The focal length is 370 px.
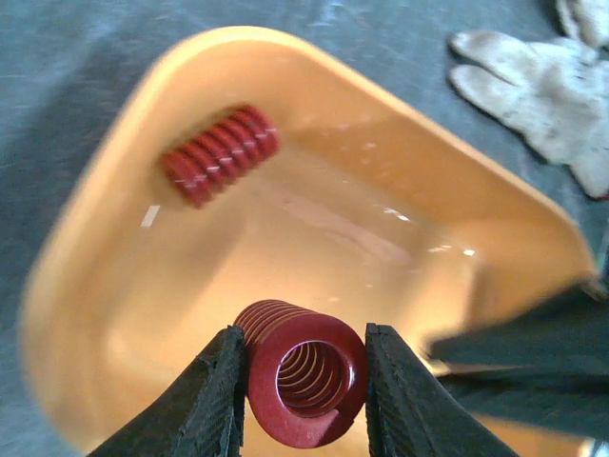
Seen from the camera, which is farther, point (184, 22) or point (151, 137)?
point (184, 22)

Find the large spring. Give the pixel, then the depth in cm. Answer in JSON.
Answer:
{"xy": [305, 386], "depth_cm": 9.9}

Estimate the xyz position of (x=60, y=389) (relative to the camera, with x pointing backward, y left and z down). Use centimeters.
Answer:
(-11.3, 7.7, 4.8)

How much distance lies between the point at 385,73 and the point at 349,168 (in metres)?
0.09

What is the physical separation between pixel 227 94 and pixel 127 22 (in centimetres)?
8.0

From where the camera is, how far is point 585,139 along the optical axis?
28.9 cm

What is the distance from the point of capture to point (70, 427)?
10.7 centimetres

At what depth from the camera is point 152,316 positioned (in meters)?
0.17

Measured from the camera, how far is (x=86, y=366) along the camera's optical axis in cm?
15.3

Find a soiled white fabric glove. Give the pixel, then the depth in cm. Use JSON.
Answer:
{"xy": [542, 87], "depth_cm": 28.3}

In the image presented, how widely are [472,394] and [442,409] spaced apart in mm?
69

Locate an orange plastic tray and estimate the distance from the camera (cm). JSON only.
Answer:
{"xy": [400, 276], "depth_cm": 22.6}

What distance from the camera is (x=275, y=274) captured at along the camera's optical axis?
19.8 centimetres

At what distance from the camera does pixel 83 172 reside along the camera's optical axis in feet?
0.56

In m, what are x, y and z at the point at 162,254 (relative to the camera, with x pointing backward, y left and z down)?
(-0.178, 0.071, 0.011)

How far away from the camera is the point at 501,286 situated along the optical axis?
0.24 meters

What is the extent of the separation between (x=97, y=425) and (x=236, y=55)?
0.460ft

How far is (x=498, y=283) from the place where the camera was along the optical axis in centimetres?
24.3

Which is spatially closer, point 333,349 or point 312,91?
point 333,349

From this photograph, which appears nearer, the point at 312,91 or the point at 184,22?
the point at 312,91
